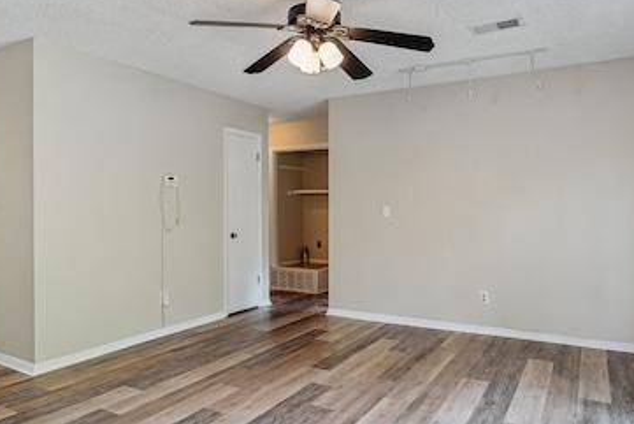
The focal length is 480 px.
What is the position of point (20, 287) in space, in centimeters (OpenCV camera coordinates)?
(-227, 58, 381)

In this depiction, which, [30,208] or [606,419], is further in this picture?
[30,208]

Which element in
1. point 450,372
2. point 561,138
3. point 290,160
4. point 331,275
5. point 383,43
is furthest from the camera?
point 290,160

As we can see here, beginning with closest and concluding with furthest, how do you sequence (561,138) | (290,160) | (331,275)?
(561,138), (331,275), (290,160)

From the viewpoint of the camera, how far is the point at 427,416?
2.84 meters

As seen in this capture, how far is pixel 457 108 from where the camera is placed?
15.5 ft

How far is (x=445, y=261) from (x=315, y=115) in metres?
2.73

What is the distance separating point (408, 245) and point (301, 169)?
3929 mm

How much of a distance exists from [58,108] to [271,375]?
263 cm

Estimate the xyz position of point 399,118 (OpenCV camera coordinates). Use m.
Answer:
(0.89, -1.00, 5.07)

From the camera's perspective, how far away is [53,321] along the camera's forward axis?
382 centimetres

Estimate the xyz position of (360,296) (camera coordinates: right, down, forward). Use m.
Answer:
(0.51, 0.94, 5.34)

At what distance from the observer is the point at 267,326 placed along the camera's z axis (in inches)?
199

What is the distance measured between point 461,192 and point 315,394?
99.7 inches

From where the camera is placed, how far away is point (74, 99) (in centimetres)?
395

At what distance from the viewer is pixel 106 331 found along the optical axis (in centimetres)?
422

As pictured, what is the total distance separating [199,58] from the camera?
13.6 feet

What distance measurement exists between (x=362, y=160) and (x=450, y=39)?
1944mm

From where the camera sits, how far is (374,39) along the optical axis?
264cm

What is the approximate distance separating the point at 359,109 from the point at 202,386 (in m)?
3.30

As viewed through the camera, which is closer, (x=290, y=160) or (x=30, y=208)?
(x=30, y=208)

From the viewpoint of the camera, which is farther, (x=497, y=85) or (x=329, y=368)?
(x=497, y=85)

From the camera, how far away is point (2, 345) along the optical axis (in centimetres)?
397
